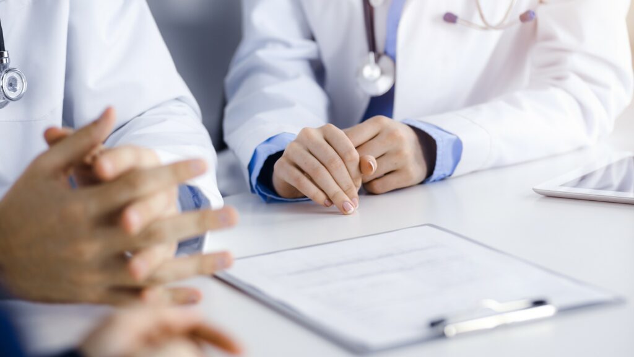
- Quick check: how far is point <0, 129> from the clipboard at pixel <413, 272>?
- 50.5 cm.
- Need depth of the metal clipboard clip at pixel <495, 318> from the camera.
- 71.8 cm.
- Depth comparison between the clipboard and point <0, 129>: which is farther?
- Point <0, 129>.
